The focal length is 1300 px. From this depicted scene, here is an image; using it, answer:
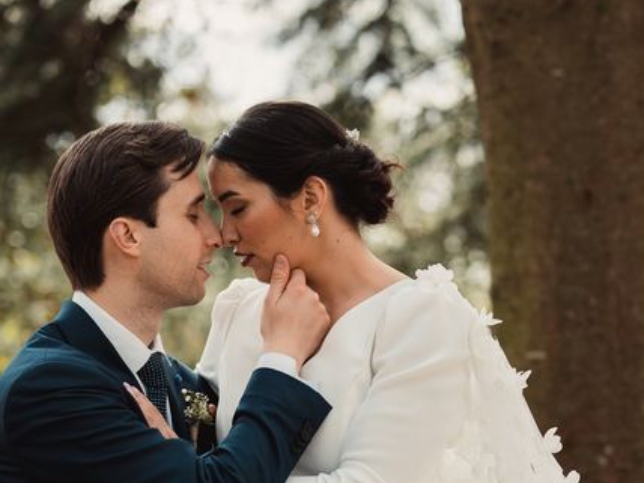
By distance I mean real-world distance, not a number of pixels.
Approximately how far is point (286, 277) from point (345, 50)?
347 cm

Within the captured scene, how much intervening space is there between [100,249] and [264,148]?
1.37 ft

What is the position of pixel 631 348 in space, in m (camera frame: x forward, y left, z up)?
(3.93, -0.93, -0.32)

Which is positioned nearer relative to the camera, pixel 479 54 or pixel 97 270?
pixel 97 270

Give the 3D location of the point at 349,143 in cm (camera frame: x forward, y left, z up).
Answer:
(297, -6, 22)

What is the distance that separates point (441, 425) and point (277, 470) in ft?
1.16

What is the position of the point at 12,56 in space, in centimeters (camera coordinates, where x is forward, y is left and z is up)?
(592, 141, 85)

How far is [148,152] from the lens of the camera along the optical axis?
277 cm

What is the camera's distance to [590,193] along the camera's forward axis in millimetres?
3962

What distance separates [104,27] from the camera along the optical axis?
5747 millimetres

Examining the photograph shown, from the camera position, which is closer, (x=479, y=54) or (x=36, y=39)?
(x=479, y=54)

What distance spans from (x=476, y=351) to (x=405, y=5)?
151 inches

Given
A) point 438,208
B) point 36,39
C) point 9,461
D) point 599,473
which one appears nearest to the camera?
point 9,461

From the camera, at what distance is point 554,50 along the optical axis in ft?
13.2

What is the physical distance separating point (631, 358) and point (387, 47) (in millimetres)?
2514

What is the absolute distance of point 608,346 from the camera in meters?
3.92

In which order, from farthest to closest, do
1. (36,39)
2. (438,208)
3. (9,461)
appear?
1. (438,208)
2. (36,39)
3. (9,461)

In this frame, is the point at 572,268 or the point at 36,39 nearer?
the point at 572,268

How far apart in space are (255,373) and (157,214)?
41cm

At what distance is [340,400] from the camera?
106 inches

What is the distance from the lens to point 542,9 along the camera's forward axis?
404 centimetres

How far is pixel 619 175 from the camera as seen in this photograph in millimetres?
3965

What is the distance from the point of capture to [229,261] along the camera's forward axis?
6271 millimetres
